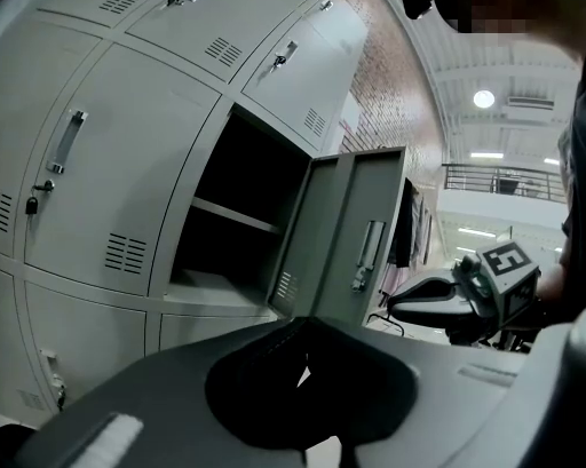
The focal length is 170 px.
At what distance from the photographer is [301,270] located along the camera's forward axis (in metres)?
0.409

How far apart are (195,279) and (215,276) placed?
9.4 cm

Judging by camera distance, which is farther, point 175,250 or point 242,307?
point 242,307

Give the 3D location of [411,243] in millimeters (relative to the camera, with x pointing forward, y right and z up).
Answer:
(1018, 806, -60)

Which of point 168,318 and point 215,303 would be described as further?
point 215,303

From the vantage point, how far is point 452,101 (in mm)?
2344

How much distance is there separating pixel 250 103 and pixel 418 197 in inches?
50.61

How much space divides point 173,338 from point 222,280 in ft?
0.774

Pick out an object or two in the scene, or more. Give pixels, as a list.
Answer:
- long latch fitting (369, 254)
- railing (497, 181)

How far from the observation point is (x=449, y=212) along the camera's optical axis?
334.4cm

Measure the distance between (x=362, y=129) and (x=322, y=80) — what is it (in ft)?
3.587

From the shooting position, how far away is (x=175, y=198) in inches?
11.05

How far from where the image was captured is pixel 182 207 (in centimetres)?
29.1

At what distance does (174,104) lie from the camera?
0.245 meters

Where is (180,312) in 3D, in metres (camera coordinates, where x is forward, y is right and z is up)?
(0.301, -0.229, -0.155)

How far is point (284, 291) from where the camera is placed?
0.428m

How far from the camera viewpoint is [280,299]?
0.428 meters

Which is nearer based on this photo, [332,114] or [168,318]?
[168,318]
